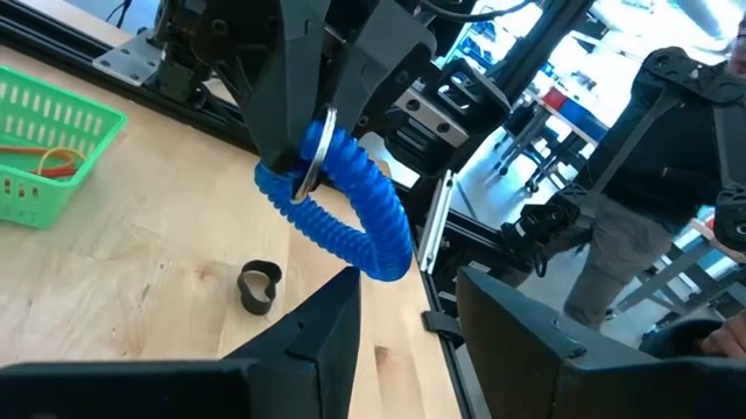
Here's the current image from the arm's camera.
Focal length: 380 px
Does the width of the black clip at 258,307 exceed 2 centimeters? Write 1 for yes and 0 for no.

1

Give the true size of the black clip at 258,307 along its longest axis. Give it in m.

Best guess, 0.047 meters.

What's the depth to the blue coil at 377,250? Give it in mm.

96 millimeters or so.

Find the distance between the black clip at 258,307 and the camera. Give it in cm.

Roughly 31.1 centimeters from the viewpoint.

